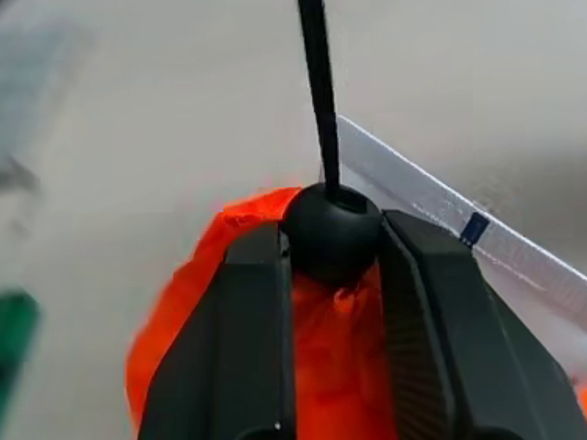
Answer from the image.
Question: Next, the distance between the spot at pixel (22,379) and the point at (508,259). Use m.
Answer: 0.262

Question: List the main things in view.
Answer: Black gripper fingers, black ball, black cord, orange material, pale strip, green object

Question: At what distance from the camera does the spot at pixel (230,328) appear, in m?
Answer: 0.070

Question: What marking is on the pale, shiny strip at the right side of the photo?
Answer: It has a small dark blue band across it.

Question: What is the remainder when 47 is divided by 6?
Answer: The remainder is 5, because 6 times 7 is 42 and 47 minus 42 is 5.

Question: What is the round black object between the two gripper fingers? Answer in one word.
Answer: Ball

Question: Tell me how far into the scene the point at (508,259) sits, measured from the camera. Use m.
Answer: 0.114

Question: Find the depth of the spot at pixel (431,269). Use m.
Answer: 0.079

